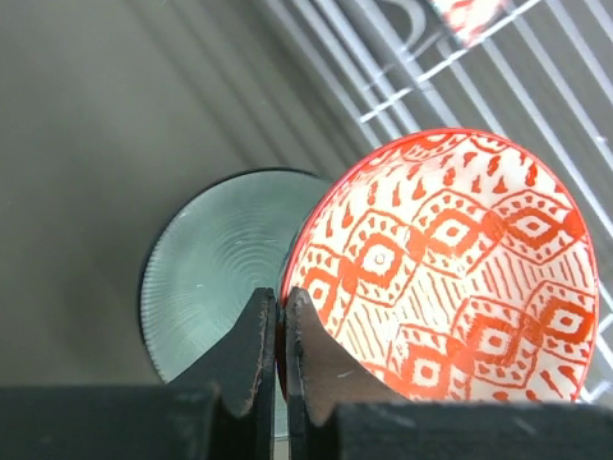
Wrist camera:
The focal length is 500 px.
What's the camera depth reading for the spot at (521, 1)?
Close to 13.2in.
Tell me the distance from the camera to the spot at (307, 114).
The spot at (307, 114) sits about 12.0in away.
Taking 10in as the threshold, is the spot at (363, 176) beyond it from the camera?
No
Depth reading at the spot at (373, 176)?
Close to 6.4in.
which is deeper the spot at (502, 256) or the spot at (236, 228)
I think the spot at (236, 228).
